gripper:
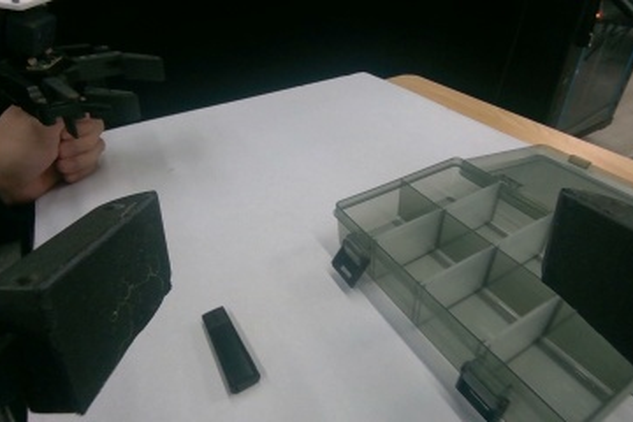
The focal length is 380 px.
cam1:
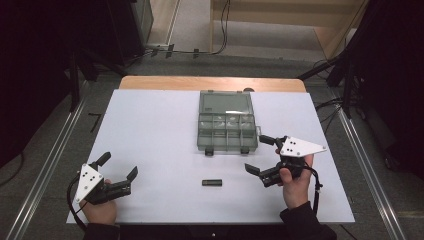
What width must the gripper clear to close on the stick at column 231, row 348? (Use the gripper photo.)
about 1.6 centimeters

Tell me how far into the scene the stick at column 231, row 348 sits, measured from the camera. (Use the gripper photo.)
about 23.3 centimeters

